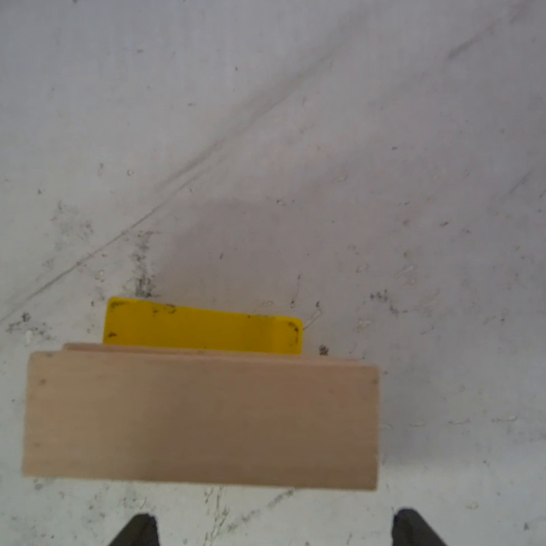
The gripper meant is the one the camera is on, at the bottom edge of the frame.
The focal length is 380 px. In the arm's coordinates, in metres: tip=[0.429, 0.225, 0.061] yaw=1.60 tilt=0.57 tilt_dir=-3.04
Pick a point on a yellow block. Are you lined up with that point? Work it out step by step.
Yellow block: pixel (275, 331)
Where the gripper would land: (272, 477)
Gap right in the image ≈ 0.001 m
Gap up in the image ≈ 0.048 m
Image right, in the arm's axes = (cos(yaw), sin(yaw)) = (cos(1.60), sin(1.60)) = (-0.029, 1.000)
Image up, in the arm's axes = (-sin(yaw), cos(yaw)) = (-1.000, -0.029)
Move = gap right × image right + gap up × image up = 0.001 × (-0.029, 1.000) + 0.048 × (-1.000, -0.029) = (-0.048, 0.000) m
New position = tip + move = (0.429, 0.225) + (-0.048, 0.000) = (0.381, 0.225) m
Distance to move = √((-0.048)² + 0.000²) = 0.048 m
Lined up (within 0.02 m)? 0.048 ≥ 0.02, so no
